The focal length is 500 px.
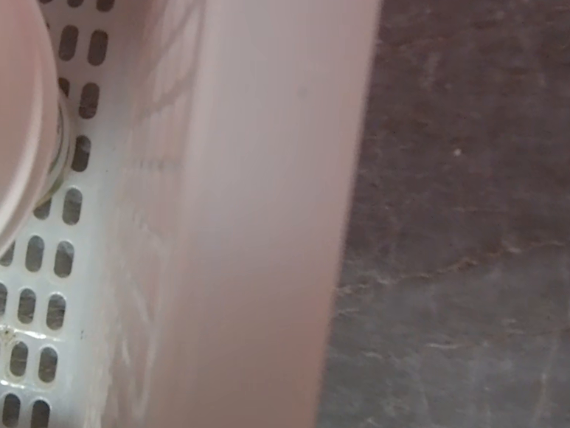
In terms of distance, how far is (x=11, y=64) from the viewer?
0.076 metres

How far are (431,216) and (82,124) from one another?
0.109m

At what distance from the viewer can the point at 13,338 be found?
0.470 feet

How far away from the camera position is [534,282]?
0.173 m

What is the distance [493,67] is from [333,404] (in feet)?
0.346

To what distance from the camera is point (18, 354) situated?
0.146 meters

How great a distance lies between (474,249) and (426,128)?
0.036 meters

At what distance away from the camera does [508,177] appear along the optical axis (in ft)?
0.560

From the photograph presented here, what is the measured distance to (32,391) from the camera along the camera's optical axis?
0.476 ft

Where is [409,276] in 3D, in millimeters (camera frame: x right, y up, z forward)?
(34, -17, 168)

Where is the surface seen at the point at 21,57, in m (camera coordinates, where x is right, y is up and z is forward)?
(-0.046, 0.026, 0.079)

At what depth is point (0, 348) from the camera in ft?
0.469

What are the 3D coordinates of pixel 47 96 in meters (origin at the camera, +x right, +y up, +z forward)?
(-0.045, 0.021, 0.086)

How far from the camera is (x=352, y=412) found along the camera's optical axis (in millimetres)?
167

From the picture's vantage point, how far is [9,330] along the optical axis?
0.469 ft
